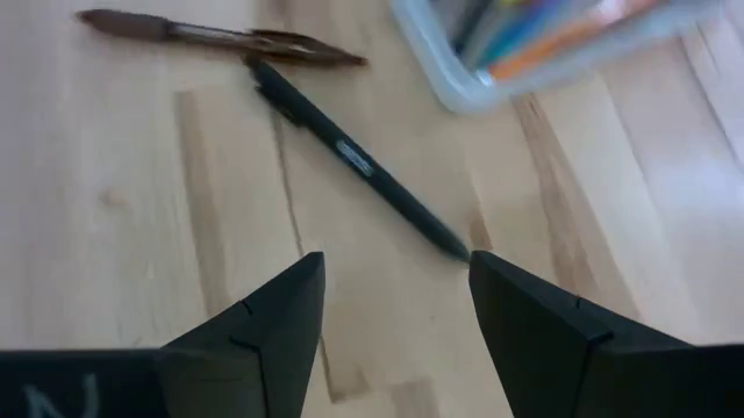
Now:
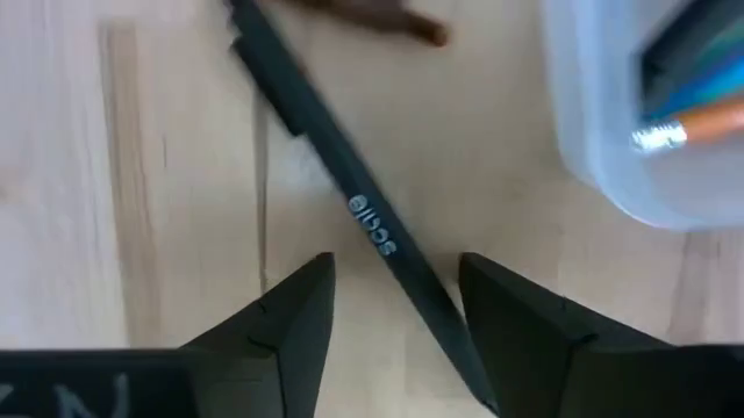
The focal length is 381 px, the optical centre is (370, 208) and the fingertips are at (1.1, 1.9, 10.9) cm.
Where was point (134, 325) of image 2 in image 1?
[208, 289]
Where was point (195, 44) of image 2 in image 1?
[232, 93]
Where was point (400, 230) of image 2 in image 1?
[372, 161]
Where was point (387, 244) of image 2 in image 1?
[367, 167]
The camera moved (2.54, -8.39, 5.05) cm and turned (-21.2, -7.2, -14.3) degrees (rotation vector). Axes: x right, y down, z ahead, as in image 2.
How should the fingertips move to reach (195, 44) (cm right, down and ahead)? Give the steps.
Match in image 1: (232, 93)
Lens distortion: small
Corrected for the turn = (232, 93) rotated by (21.2, 7.2, 14.3) degrees = (317, -114)
Shift in y = -114 - 44 = -158 px
Pixels from centre = -114 - 208 = -322 px
Depth = (focal length * move down - pixels from centre * move ahead) / shift = (381 * (-8.39) - (-322) * 5.05) / (-158) = (-3196.59 - (-1626.1)) / (-158) = -1570.49 / (-158) = 9.9 cm
Right of the camera = (x - centre x) * depth / focal length = (195 - 370) * 9.9 / 381 = -4.5 cm
Down from the camera = (y - centre y) * depth / focal length = (44 - 208) * 9.9 / 381 = -4.3 cm
Offset = (right, down, depth) - fingertips = (-4.5, -4.3, 9.9) - (1.1, 1.9, 10.9) = (-5.6, -6.2, -1.0) cm
Would the fingertips close on that exact spot? no
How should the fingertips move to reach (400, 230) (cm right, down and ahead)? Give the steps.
Match in image 1: (372, 161)
Lens distortion: small
Corrected for the turn = (372, 161) rotated by (21.2, 7.2, 14.3) degrees = (456, 12)
Shift in y = 12 - 230 = -218 px
Pixels from centre = 12 - 208 = -196 px
Depth = (focal length * move down - pixels from centre * move ahead) / shift = (381 * (-8.39) - (-196) * 5.05) / (-218) = (-3196.59 - (-989.8)) / (-218) = -2206.79 / (-218) = 10.1 cm
Right of the camera = (x - centre x) * depth / focal length = (400 - 370) * 10.1 / 381 = 0.8 cm
Down from the camera = (y - centre y) * depth / focal length = (230 - 208) * 10.1 / 381 = 0.6 cm
Offset = (right, down, depth) - fingertips = (0.8, 0.6, 10.1) - (1.1, 1.9, 10.9) = (-0.3, -1.3, -0.8) cm
Would the fingertips close on that exact spot? maybe
